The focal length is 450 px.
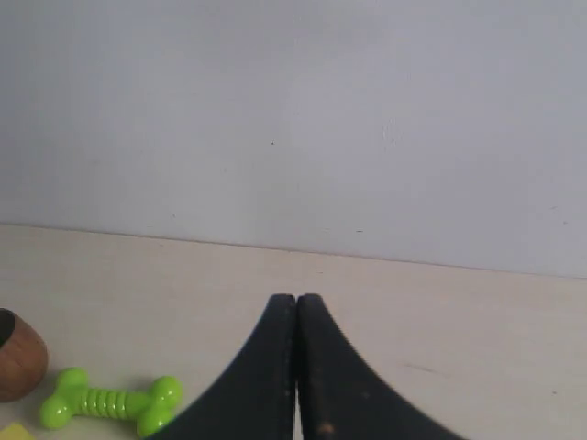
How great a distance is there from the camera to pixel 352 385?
0.246 feet

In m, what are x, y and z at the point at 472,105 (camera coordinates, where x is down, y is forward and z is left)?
(-0.088, 0.414, -0.164)

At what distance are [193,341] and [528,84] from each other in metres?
0.418

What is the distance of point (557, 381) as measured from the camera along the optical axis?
1.401 feet

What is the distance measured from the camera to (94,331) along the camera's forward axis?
0.528 metres

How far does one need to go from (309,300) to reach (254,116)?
1.286ft

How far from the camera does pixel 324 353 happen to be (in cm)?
8.6

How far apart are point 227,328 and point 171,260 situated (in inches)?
5.65

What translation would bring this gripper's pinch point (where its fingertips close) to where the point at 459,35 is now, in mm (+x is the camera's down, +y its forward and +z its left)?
(-172, 256, -136)

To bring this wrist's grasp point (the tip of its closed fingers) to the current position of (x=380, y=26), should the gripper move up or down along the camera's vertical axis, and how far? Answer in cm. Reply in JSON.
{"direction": "up", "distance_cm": 18.4}

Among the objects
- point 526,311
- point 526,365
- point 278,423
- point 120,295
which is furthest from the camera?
point 120,295

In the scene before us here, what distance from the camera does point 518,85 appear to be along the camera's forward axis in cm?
39.2

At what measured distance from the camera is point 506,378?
1.426 ft

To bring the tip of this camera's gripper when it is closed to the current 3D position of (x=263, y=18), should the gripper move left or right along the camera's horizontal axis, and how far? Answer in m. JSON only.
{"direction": "left", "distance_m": 0.027}

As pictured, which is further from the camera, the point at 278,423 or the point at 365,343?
the point at 365,343

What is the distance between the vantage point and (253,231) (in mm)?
597

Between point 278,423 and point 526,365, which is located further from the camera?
point 526,365

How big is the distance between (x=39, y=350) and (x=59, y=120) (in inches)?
10.59

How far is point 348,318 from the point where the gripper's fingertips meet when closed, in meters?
0.402

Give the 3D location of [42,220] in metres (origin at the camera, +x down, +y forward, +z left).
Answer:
(0.027, 0.688, 0.376)

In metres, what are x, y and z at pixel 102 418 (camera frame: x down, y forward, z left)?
(0.209, 0.443, 0.184)

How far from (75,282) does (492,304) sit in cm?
50.8

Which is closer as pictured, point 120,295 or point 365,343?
point 365,343

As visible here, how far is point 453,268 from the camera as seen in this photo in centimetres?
54.6

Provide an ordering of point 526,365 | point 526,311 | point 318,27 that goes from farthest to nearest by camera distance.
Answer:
point 526,311 → point 526,365 → point 318,27

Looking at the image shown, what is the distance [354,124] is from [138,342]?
337 mm

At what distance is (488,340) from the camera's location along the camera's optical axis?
468mm
